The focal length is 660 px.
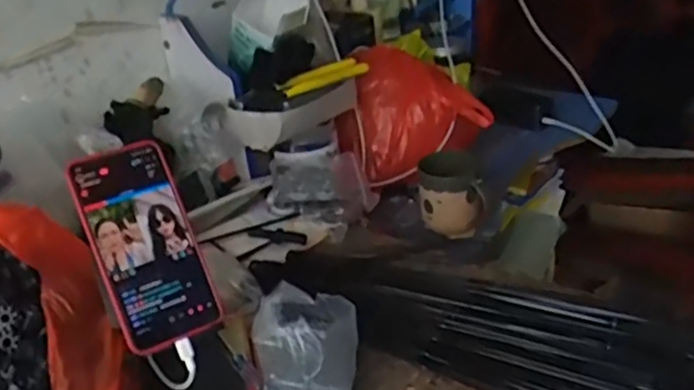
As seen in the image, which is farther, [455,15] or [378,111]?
[455,15]

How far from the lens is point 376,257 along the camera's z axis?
0.772 m

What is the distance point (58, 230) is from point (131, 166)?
81mm

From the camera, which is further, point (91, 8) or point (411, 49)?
point (411, 49)

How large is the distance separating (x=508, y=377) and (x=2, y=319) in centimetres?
42.3

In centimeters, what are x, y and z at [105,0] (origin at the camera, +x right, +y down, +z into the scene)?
(-31.2, -25.1, 86.5)

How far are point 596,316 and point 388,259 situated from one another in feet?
0.787

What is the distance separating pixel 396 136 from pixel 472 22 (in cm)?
55.1

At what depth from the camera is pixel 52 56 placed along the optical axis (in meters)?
0.825

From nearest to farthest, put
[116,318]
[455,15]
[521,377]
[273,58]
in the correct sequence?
1. [116,318]
2. [521,377]
3. [273,58]
4. [455,15]

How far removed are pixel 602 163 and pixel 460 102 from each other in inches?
19.50

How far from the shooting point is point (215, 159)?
870 mm

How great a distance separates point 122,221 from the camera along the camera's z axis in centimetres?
53.6

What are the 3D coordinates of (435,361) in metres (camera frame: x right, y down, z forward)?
(0.082, 0.156, 0.616)

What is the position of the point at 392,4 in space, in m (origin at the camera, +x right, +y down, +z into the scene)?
(0.087, -0.366, 1.278)

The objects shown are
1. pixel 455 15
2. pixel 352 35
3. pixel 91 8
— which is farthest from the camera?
pixel 455 15

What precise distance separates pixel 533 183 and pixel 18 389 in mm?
1104

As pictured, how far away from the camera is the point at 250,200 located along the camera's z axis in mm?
951

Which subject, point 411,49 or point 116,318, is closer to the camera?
point 116,318

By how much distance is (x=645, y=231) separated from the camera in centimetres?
155.2

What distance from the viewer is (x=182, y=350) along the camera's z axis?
532 mm

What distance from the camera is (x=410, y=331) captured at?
64.6 centimetres

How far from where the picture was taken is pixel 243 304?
2.303 ft
